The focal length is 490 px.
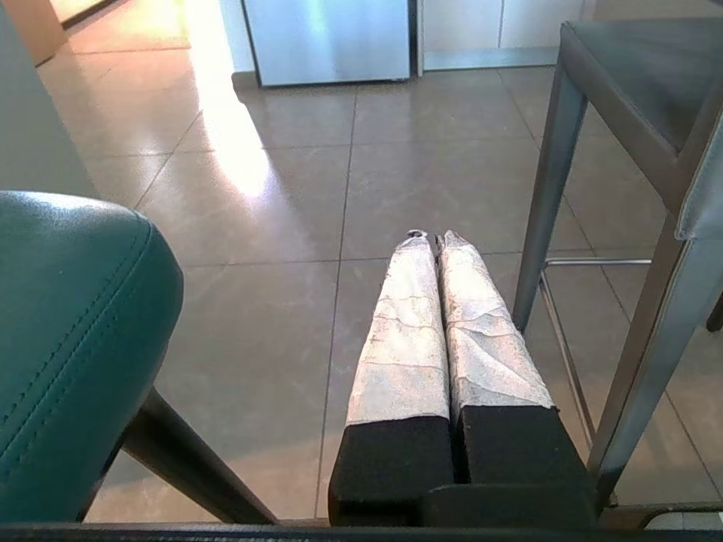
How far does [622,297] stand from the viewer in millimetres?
997

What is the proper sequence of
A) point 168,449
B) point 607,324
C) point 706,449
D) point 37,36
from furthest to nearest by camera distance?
point 37,36 > point 607,324 > point 706,449 > point 168,449

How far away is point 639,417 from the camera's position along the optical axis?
455 millimetres

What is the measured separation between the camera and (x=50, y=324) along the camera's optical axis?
0.205 m

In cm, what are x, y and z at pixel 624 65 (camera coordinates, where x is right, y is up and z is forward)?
(26.6, 20.8, 47.9)

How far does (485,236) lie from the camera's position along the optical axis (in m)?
1.194

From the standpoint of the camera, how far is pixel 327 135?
5.485 feet

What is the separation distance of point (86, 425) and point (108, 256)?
0.259 feet

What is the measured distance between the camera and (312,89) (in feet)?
6.517

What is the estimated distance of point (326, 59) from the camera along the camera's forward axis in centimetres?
192.8

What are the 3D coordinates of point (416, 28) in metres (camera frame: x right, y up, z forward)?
(0.215, 0.933, 1.879)

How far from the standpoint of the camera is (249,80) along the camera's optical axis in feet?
6.783

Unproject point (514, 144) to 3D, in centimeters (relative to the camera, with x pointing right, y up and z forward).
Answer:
(48.7, 40.2, 153.6)

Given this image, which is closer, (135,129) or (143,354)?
(143,354)

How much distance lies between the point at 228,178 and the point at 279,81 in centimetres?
70.7

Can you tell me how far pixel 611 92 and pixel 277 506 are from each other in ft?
2.294

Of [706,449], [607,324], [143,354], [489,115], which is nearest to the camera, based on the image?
[143,354]

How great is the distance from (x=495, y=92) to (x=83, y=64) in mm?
1966

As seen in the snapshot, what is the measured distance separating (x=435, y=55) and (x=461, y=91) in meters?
0.239

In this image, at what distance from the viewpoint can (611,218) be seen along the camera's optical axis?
1.211 metres

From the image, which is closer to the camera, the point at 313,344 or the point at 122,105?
the point at 313,344

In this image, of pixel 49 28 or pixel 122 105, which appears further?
pixel 49 28

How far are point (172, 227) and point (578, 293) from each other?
101.6 cm
